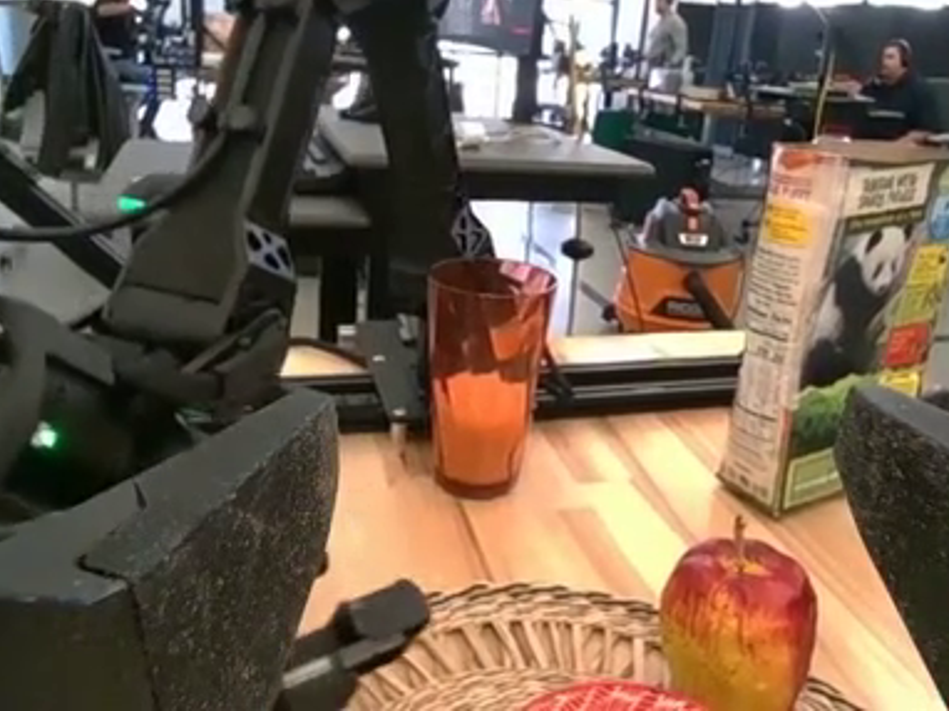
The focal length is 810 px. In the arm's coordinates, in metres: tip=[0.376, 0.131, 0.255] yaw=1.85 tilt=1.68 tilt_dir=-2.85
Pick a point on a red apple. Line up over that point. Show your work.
Red apple: pixel (741, 617)
Going straight down, the gripper lands: below the picture
Gap right in the picture ≈ 0.101 m
Gap up in the picture ≈ 0.211 m
Picture right, in the arm's axes = (cos(yaw), sin(yaw)) = (cos(1.85), sin(1.85)) = (-0.276, 0.961)
Picture up, in the arm's axes = (-sin(yaw), cos(yaw)) = (-0.961, -0.276)
Move = gap right × picture right + gap up × picture up = 0.101 × (-0.276, 0.961) + 0.211 × (-0.961, -0.276) = (-0.231, 0.039) m
Goal = tip + move = (0.376, 0.131) + (-0.231, 0.039) = (0.145, 0.170) m
Length of the move = √((-0.231)² + 0.039²) = 0.234 m
Lined up to begin with (within 0.02 m)? 0.234 ≥ 0.02, so no
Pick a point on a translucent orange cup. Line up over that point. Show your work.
Translucent orange cup: pixel (485, 376)
Going straight down, the gripper lands: below the picture
Gap right in the picture ≈ -0.027 m
Gap up in the picture ≈ 0.415 m
Picture right, in the arm's axes = (cos(yaw), sin(yaw)) = (cos(1.85), sin(1.85)) = (-0.276, 0.961)
Picture up, in the arm's axes = (-sin(yaw), cos(yaw)) = (-0.961, -0.276)
Move = gap right × picture right + gap up × picture up = -0.027 × (-0.276, 0.961) + 0.415 × (-0.961, -0.276) = (-0.391, -0.140) m
Goal = tip + move = (0.376, 0.131) + (-0.391, -0.140) = (-0.015, -0.009) m
Length of the move = √((-0.391)² + (-0.140)²) = 0.415 m
Lined up to begin with (within 0.02 m)? 0.415 ≥ 0.02, so no
